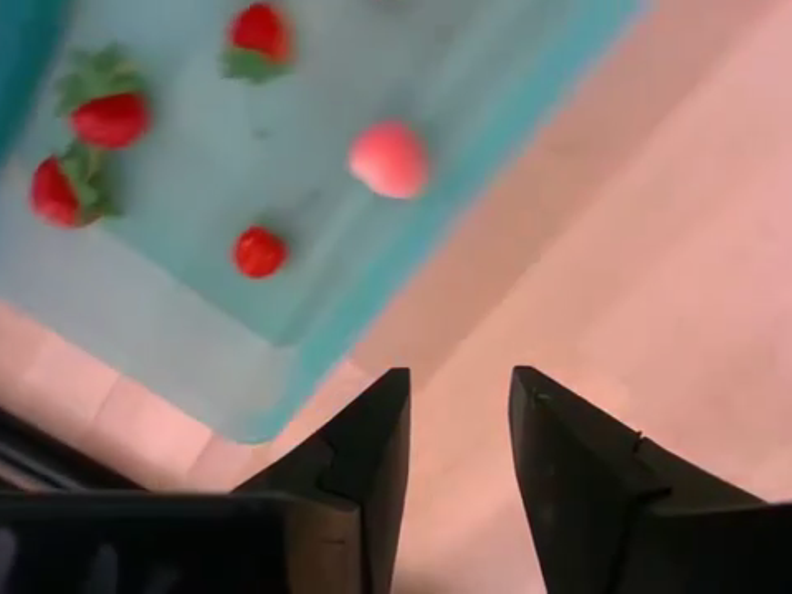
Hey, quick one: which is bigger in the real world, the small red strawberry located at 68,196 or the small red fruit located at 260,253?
the small red strawberry
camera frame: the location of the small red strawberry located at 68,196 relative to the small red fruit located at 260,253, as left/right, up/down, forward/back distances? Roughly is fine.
3 inches left, 1 inch up and 1 inch back
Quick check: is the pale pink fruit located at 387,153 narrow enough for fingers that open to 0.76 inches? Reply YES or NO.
NO
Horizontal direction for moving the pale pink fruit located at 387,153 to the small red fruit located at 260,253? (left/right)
left
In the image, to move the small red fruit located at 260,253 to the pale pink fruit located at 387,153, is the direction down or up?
up
